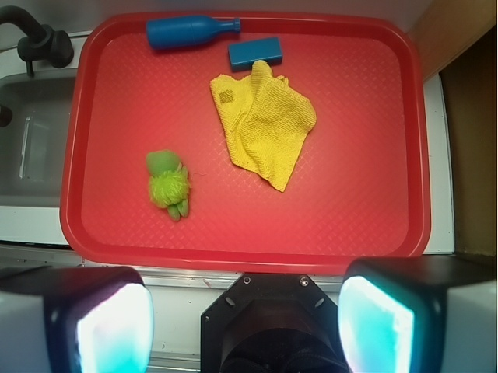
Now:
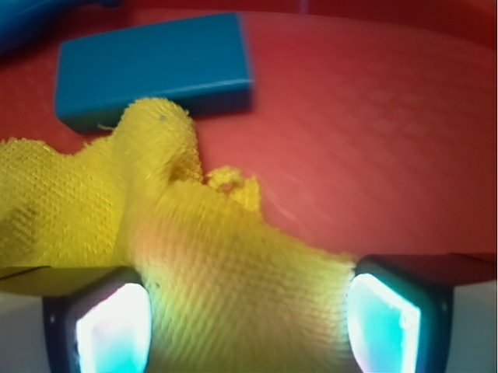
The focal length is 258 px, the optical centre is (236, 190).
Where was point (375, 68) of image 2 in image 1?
[315, 51]
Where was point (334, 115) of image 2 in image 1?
[303, 66]
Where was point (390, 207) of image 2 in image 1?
[319, 89]
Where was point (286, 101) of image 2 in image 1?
[289, 63]
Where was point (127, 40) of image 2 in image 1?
[246, 47]
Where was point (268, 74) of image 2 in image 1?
[284, 55]
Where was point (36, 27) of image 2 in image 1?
[209, 40]
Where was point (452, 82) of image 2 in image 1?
[341, 53]
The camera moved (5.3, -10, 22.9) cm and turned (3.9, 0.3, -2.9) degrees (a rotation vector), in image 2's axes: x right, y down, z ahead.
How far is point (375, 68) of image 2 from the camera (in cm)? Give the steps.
Match in image 1: (315, 51)
Lens distortion: too large to triangulate
Depth ≈ 9.0 cm
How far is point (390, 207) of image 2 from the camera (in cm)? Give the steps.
Match in image 1: (319, 89)
Lens distortion: small
Without the rotation = (319, 89) rotated by (-3.9, -0.3, 2.9) degrees = (320, 113)
Parallax in y = 113 - 207 = -94 px
Pixels from centre = 113 - 190 = -77 px
Depth = (focal length * move down - pixels from centre * move ahead) / parallax = (258 * (-10) - (-77) * 22.9) / (-94) = (-2580 - (-1763.3)) / (-94) = -816.7 / (-94) = 8.7 cm
